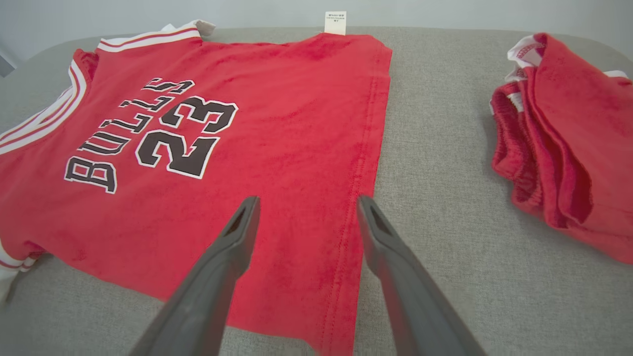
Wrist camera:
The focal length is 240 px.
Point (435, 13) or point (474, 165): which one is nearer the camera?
point (474, 165)
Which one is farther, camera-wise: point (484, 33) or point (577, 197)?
point (484, 33)
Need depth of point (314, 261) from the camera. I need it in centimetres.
16.8 cm
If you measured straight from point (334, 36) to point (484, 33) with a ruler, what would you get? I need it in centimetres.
23.3 cm
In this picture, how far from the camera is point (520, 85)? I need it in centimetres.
17.6 cm
